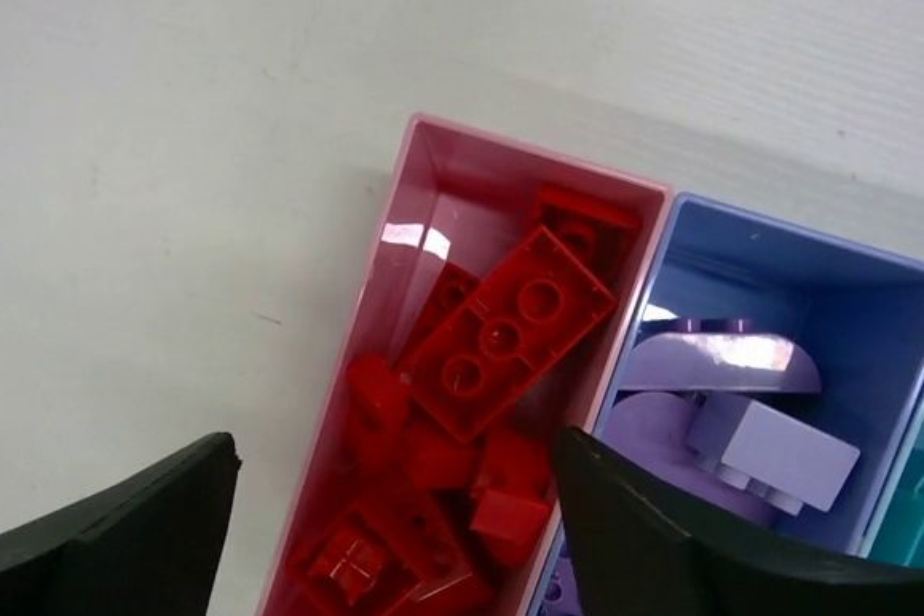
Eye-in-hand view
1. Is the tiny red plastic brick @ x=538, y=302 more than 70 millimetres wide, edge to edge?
No.
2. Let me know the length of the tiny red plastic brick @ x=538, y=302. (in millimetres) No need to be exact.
63 millimetres.
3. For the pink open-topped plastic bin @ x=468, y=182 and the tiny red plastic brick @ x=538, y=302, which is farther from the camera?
The pink open-topped plastic bin.
